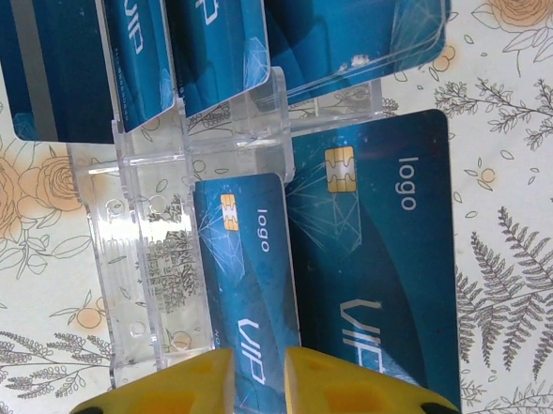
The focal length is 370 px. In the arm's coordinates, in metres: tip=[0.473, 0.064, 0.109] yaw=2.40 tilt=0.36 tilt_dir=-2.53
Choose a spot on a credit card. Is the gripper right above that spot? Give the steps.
Credit card: at (248, 291)
Spot straight below the gripper: (255, 345)
Error right in the picture: about -0.001 m
Error up in the picture: about 0.015 m
Picture right, in the arm's axes = (cos(yaw), sin(yaw)) = (cos(2.40), sin(2.40)) = (-0.737, 0.675)
Picture up, in the arm's axes = (-sin(yaw), cos(yaw)) = (-0.675, -0.737)
Move = error right * picture right + error up * picture up = -0.001 * (-0.737, 0.675) + 0.015 * (-0.675, -0.737) = (-0.009, -0.012) m
Goal = tip + move = (0.473, 0.064) + (-0.009, -0.012) = (0.464, 0.052) m
Distance to move = sqrt((-0.009)^2 + (-0.012)^2) = 0.015 m
Lined up (within 0.02 m)? 0.015 < 0.02, so yes
